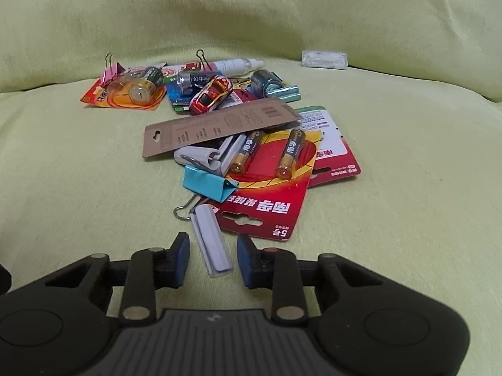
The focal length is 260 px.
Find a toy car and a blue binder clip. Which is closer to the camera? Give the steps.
Toy car: pixel (211, 94), depth ≈ 29.7 cm
Blue binder clip: pixel (209, 184), depth ≈ 19.6 cm
Compare the depths: 19.6 < 29.7
Closer to the camera: blue binder clip
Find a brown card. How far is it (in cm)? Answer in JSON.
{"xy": [220, 128], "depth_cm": 24.6}
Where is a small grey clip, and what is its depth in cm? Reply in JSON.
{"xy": [212, 244], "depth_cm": 14.8}
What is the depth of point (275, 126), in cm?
23.7
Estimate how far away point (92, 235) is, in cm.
17.0
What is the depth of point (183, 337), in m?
0.049
